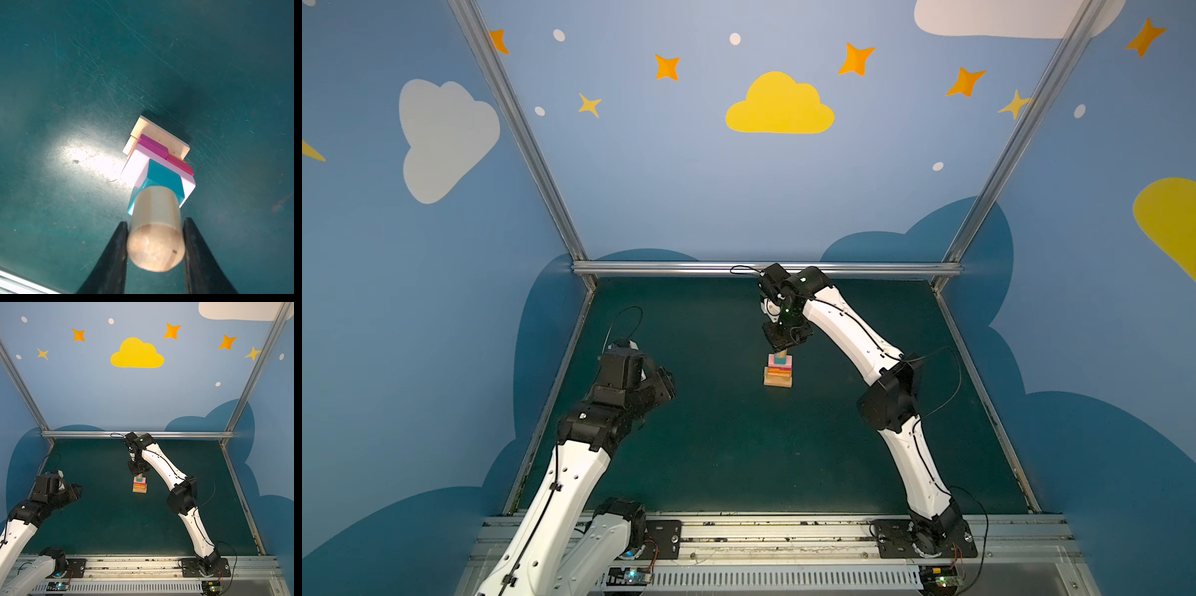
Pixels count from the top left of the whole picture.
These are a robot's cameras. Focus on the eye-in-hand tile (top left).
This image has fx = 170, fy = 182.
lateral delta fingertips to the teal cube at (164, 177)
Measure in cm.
right 1.1 cm
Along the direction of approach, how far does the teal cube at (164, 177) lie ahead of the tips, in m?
0.034 m
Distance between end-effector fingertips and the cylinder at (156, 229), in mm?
18 mm
